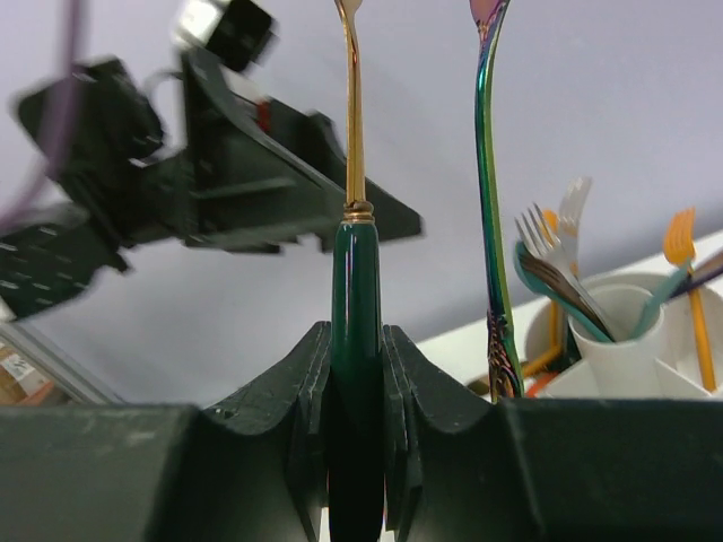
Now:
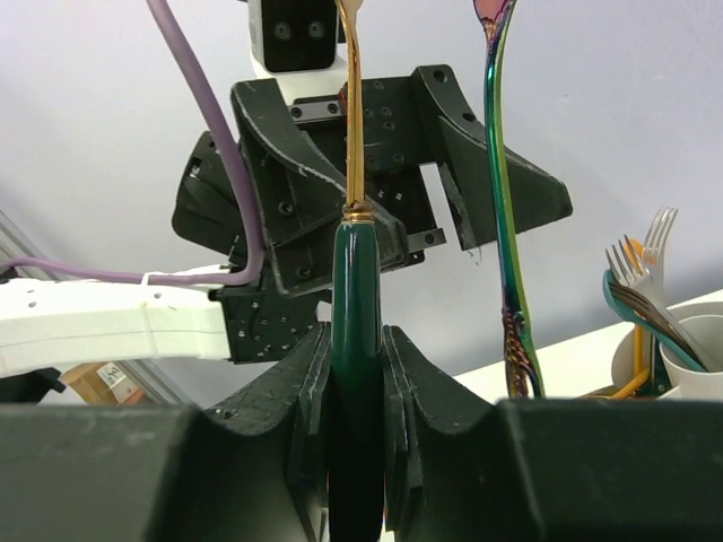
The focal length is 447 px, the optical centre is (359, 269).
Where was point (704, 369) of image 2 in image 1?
[612, 341]
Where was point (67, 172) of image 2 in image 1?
out of view
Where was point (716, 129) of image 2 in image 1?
[633, 98]
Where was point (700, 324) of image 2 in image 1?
[611, 296]
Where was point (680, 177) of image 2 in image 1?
[600, 148]
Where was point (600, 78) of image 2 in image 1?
[519, 40]
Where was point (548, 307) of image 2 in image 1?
[475, 283]
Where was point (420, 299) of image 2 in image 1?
hidden
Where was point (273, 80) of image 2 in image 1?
moved
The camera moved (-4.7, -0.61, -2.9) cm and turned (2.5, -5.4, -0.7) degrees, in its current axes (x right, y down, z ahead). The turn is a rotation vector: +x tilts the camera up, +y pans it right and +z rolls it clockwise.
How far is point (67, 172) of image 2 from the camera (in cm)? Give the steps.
In image 1: out of view, so can't triangulate
Depth by eye ≈ 57.7 cm
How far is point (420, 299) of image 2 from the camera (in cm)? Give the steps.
In image 1: hidden, so can't triangulate
Depth by eye ≈ 61.2 cm
